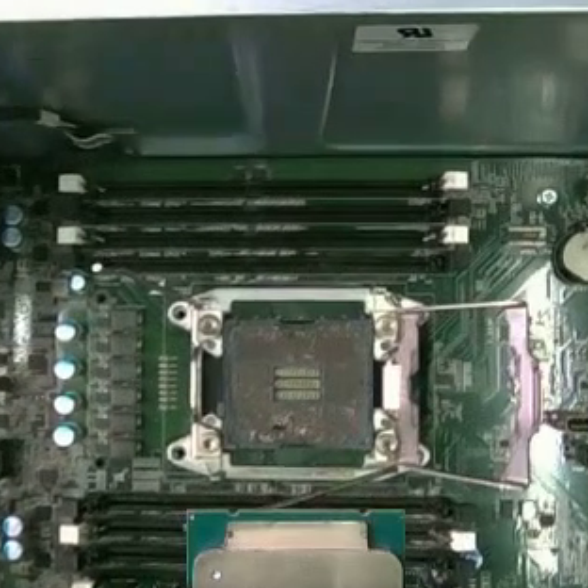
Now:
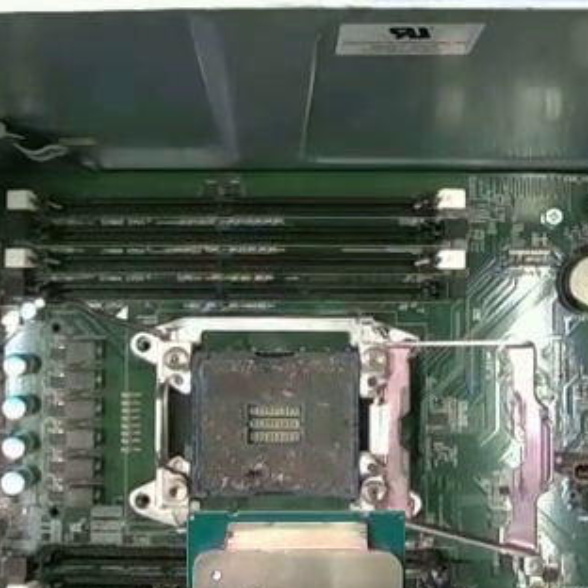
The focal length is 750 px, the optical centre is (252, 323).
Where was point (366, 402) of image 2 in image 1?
[379, 364]
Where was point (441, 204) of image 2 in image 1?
[446, 185]
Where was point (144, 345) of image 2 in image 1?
[179, 314]
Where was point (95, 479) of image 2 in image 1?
[136, 433]
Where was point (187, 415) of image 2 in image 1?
[219, 376]
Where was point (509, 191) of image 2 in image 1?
[508, 174]
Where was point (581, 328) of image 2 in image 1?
[574, 298]
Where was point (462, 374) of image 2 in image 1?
[466, 338]
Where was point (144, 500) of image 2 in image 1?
[180, 452]
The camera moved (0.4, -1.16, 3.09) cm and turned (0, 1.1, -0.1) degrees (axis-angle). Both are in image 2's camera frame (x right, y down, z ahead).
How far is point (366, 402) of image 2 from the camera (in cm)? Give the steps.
Same point in image 1: (379, 364)
Lens distortion: small
With the camera's turn undone = (379, 364) rotated by (0, -1.1, 0.1) degrees = (364, 364)
Shift in y = 364 - 402 = -38 px
Pixels from centre = 364 - 323 = 41 px
Depth = (focal length · move down - pixels from centre · move ahead) / shift = (750 · (-1.16) - 41 · 3.09) / (-38) = (-870 - 126.69) / (-38) = -996.69 / (-38) = 26.2 cm
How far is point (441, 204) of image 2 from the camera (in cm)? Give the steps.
Same point in image 1: (446, 185)
Lens distortion: small
With the camera's turn undone = (446, 185) rotated by (0, -1.1, 0.1) degrees = (431, 186)
Shift in y = 186 - 204 = -18 px
Pixels from centre = 186 - 323 = -137 px
Depth = (focal length · move down - pixels from centre · move ahead) / shift = (750 · (-1.16) - (-137) · 3.09) / (-18) = (-870 - (-423.33)) / (-18) = -446.67 / (-18) = 24.8 cm
